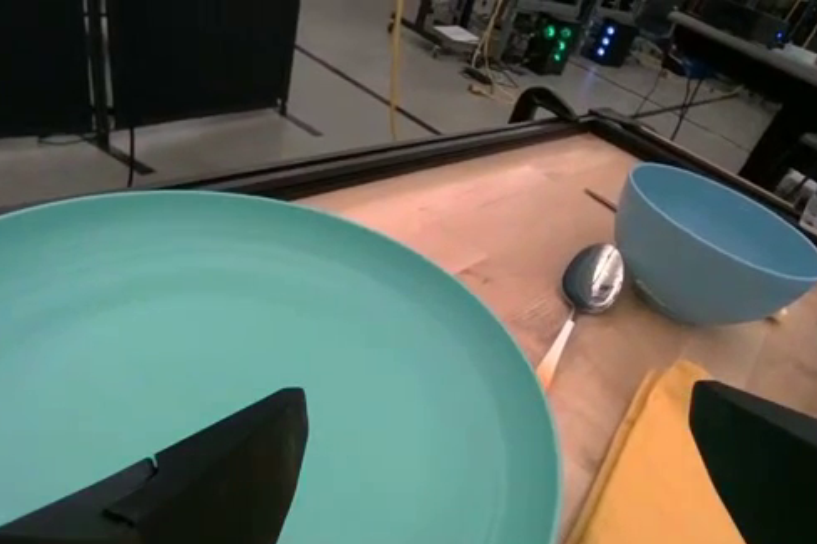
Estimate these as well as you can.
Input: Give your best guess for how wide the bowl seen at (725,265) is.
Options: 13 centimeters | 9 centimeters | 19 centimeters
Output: 13 centimeters
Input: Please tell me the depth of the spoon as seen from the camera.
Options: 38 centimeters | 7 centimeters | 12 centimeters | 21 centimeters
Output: 38 centimeters
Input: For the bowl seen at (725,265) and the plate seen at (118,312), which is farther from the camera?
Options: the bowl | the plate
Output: the bowl
